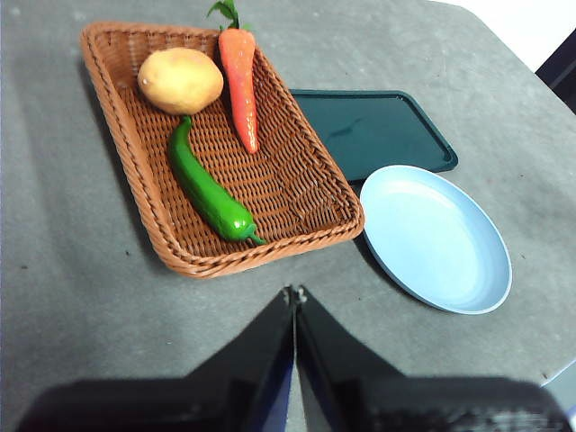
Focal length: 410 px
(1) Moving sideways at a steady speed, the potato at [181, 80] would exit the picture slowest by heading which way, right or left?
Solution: Right.
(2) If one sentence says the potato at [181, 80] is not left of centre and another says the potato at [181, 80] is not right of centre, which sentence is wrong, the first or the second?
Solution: The first.
